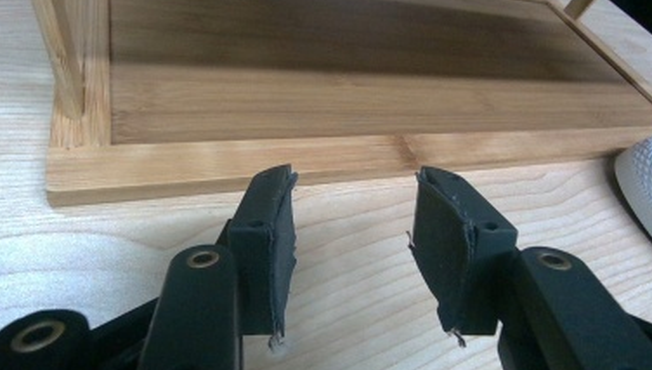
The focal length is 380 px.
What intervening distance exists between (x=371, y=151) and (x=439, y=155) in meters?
0.040

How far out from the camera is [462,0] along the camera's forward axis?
13.49 inches

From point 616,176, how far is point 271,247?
0.273m

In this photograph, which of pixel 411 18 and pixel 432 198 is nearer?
pixel 432 198

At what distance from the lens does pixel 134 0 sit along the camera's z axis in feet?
0.663

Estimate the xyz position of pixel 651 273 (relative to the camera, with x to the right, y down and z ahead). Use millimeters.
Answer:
(176, 48, 206)

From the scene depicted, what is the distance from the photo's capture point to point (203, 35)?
20.3cm

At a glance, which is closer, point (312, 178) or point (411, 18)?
point (312, 178)

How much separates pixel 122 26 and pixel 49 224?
113 millimetres

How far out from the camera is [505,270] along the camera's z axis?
0.077 metres

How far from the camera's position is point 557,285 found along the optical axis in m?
0.064

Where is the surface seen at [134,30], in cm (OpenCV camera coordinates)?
(-9.7, -7.8, 18.8)

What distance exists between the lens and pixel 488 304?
0.080 meters

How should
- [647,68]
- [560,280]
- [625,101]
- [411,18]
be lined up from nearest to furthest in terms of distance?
[560,280] → [411,18] → [625,101] → [647,68]

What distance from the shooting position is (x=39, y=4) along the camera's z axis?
110 mm

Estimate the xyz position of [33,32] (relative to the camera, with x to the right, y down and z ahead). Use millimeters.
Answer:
(-137, -72, 172)

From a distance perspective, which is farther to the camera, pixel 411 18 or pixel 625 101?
pixel 625 101

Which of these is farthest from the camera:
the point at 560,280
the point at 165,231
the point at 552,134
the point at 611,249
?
the point at 552,134

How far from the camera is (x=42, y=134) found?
0.144 metres

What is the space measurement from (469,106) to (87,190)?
215mm

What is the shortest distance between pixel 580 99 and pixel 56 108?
34.3 centimetres

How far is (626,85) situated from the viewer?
1.115ft

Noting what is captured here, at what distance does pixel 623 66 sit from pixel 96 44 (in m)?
0.431
